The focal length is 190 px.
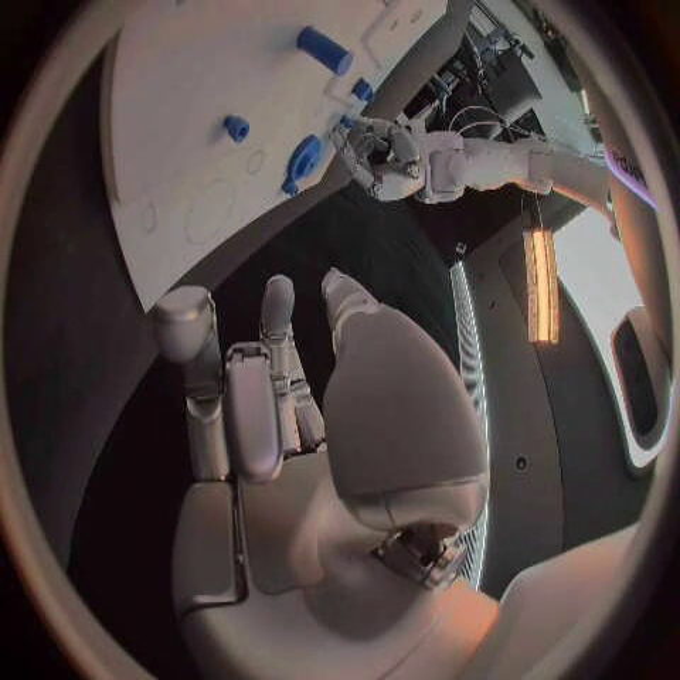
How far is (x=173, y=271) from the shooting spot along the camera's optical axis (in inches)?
5.81

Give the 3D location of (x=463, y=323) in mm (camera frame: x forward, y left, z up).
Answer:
(2239, -1721, 163)

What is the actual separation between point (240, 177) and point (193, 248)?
0.08m

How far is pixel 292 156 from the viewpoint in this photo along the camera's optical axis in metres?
0.21

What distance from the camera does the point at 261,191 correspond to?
210 millimetres

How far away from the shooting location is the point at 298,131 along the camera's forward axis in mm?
174

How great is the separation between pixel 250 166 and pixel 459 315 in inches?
111.84

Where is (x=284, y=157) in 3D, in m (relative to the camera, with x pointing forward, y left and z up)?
(0.196, 0.066, 0.184)

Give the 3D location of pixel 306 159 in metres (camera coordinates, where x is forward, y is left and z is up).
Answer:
(0.224, 0.042, 0.204)

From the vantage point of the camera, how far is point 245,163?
0.481 ft

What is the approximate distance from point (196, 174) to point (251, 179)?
8.3 cm

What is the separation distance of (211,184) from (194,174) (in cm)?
2.6

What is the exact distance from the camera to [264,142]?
0.474ft

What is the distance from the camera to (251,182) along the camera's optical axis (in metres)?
0.18

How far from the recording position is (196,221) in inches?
5.46

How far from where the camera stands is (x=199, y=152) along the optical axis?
0.294ft
